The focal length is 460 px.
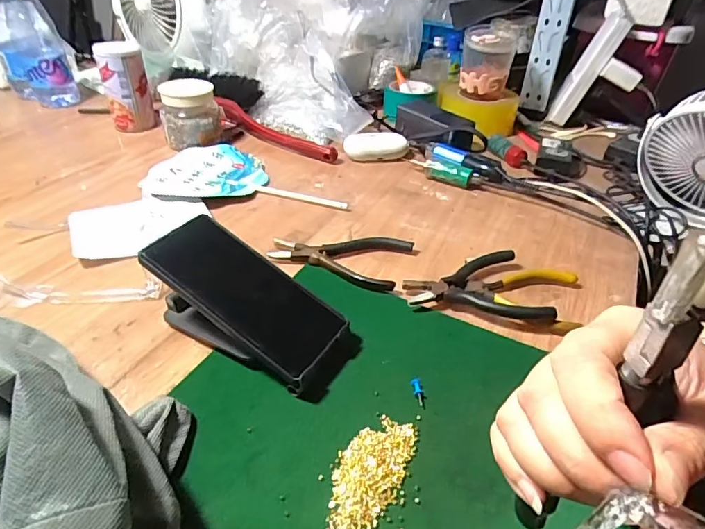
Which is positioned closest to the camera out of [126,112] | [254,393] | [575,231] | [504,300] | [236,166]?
[254,393]

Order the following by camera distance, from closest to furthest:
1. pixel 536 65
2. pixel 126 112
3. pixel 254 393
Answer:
pixel 254 393
pixel 126 112
pixel 536 65

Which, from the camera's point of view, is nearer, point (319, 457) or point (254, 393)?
point (319, 457)

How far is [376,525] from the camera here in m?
0.278

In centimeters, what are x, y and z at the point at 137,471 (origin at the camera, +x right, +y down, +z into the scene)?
(-11.7, 11.2, 25.3)

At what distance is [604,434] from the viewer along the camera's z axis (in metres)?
0.135

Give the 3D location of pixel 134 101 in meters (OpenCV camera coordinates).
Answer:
(-0.333, -0.249, 0.710)

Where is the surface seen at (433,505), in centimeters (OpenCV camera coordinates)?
(5.0, 15.0, 28.8)

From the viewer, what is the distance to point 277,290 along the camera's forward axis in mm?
385

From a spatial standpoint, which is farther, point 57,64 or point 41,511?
point 57,64

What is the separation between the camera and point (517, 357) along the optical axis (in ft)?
1.245

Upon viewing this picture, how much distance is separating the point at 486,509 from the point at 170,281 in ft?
0.896

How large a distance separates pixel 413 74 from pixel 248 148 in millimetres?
349

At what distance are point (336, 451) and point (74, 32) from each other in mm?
1973

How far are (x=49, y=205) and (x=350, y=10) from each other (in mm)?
624

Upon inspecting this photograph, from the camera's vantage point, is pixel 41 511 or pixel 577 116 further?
pixel 577 116

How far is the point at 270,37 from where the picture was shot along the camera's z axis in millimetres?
775

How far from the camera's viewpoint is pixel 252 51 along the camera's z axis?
0.786 meters

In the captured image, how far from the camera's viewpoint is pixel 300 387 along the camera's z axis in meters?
0.339

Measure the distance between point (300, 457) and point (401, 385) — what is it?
0.310 ft

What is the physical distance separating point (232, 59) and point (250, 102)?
7.8 cm

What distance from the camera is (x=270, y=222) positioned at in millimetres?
552

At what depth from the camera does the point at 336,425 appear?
0.330 meters
